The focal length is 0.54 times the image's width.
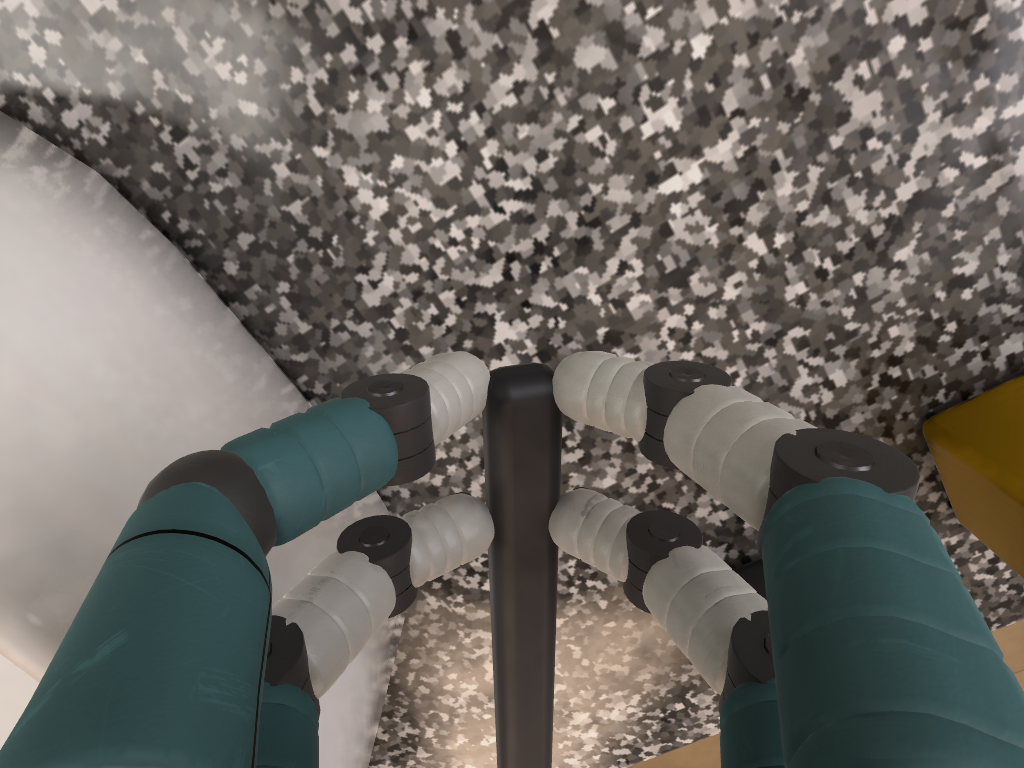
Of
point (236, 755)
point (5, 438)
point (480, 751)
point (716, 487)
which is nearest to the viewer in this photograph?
point (236, 755)

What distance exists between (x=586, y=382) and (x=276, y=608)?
0.240ft

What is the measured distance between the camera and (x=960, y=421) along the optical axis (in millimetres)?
213

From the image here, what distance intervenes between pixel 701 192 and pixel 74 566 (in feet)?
0.667

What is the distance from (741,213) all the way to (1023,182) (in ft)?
0.309

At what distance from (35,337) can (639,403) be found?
143 mm

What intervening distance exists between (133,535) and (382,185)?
15.6 cm

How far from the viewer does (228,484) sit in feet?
0.255

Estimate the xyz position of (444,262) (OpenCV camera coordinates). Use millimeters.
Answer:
(-25, -44, 206)

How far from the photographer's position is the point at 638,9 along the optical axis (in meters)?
0.174

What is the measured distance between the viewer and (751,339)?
8.48 inches

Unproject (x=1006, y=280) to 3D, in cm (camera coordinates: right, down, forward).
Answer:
(18.0, -3.8, 20.5)

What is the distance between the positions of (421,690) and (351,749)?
5.04 inches

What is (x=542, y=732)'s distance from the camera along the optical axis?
0.174 m

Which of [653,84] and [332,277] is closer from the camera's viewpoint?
[653,84]

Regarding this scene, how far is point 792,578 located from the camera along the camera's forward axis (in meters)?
0.062

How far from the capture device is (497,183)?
0.638 ft

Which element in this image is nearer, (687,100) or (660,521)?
(660,521)

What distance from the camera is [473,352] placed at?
0.720 ft

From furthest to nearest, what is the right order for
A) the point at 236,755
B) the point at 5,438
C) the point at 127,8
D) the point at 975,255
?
the point at 975,255 → the point at 127,8 → the point at 5,438 → the point at 236,755

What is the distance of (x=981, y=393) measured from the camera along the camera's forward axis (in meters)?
0.219

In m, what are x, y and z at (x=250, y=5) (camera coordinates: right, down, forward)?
(-0.081, -0.118, 0.175)

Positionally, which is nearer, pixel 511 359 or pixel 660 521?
pixel 660 521
